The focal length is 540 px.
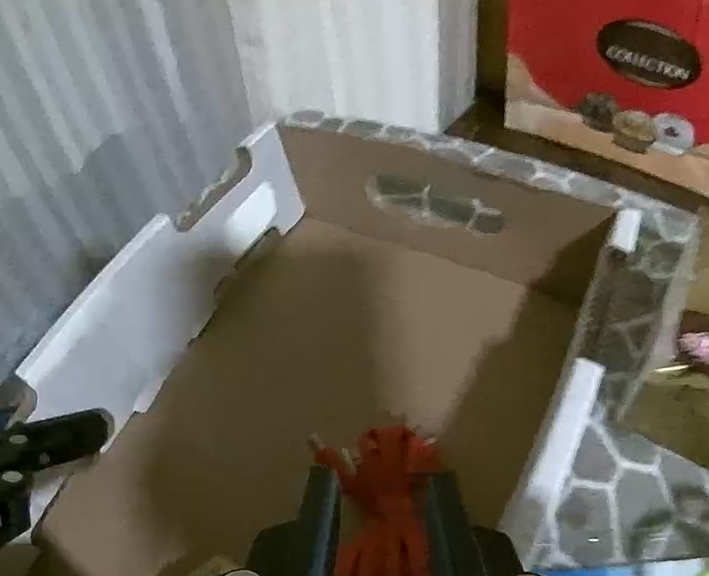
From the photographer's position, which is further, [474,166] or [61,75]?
[61,75]

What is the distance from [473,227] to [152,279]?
0.138 m

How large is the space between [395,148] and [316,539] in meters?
0.175

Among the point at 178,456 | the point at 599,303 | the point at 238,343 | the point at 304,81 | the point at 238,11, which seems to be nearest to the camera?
the point at 599,303

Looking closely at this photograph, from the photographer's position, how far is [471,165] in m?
0.211

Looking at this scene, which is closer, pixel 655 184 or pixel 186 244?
pixel 186 244

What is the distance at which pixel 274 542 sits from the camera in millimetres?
88

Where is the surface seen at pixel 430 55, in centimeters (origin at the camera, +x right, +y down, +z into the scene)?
(7.4, -23.8, 50.7)

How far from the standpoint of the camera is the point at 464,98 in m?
0.670

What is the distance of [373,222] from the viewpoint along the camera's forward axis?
0.859ft

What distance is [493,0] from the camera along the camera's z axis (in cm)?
59.0

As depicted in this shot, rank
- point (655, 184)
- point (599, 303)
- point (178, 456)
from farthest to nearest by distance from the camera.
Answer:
point (655, 184) → point (178, 456) → point (599, 303)

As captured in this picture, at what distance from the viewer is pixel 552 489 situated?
0.392ft

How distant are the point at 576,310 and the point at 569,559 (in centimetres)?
10.9

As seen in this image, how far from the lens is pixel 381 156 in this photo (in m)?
0.231

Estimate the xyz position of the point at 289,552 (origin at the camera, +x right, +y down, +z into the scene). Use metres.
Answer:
(-0.012, 0.045, 0.084)

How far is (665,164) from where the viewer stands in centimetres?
53.3

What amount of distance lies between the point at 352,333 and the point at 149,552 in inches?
4.89

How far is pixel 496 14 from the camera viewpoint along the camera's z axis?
1.968 feet

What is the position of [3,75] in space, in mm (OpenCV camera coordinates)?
(-259, -164, 314)

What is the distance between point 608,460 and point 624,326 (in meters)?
0.067

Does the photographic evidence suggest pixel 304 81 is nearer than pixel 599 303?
No

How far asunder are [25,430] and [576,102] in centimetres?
59.5
